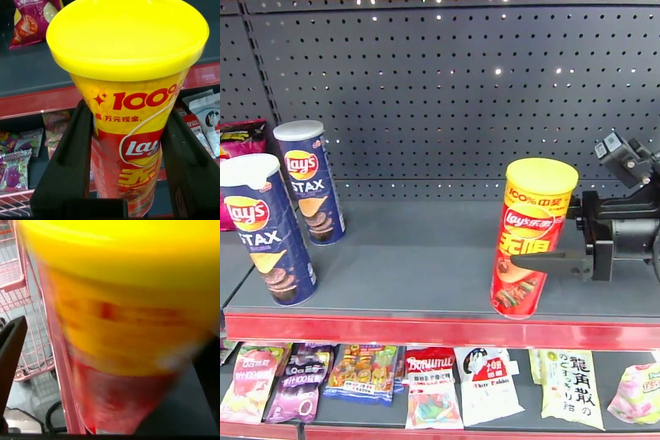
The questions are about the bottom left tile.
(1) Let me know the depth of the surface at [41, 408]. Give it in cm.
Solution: around 109.8 cm
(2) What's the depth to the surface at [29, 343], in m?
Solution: around 1.321 m
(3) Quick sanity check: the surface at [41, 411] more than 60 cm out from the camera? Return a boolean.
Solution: true
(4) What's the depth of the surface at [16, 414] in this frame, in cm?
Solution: around 84.3 cm
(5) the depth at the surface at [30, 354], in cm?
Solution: around 127.0 cm
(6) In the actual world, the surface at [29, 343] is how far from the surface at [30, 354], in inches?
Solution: around 3.5 in
